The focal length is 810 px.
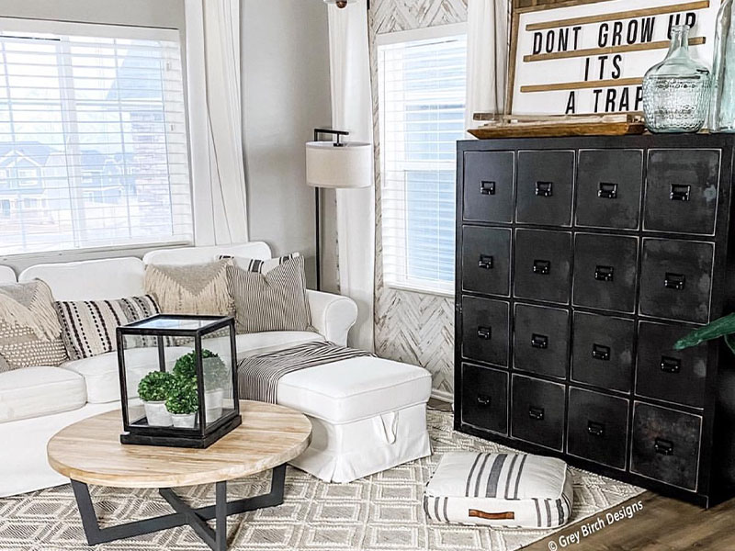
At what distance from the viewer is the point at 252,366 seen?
11.8 feet

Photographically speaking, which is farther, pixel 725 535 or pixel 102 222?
pixel 102 222

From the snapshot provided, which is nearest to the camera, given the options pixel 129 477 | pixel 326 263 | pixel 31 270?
pixel 129 477

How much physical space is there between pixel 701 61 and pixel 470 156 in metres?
1.00

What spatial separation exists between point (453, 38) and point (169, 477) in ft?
8.96

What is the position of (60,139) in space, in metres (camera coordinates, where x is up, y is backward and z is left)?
(0.69, -4.11, 1.55)

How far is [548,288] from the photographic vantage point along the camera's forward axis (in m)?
3.39

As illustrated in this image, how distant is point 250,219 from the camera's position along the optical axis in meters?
4.81

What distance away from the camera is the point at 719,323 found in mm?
2724

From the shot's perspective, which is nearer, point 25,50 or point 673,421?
point 673,421

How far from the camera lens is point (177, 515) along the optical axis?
293 cm

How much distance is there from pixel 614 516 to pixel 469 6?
2425 mm

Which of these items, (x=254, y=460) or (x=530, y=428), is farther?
(x=530, y=428)

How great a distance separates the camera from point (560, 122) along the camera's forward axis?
3.30 metres

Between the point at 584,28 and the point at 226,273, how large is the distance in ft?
6.76

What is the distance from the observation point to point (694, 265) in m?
2.91

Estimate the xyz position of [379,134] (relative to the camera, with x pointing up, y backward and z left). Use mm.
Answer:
(811, -4687, -71)

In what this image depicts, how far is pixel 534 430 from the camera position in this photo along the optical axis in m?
3.52

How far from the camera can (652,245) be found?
302 centimetres

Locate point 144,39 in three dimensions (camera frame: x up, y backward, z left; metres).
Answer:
(1.25, -4.32, 1.18)

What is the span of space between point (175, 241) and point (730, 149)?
9.71 ft

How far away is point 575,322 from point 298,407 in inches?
46.7

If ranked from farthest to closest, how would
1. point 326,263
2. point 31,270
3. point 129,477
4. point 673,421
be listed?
point 326,263
point 31,270
point 673,421
point 129,477
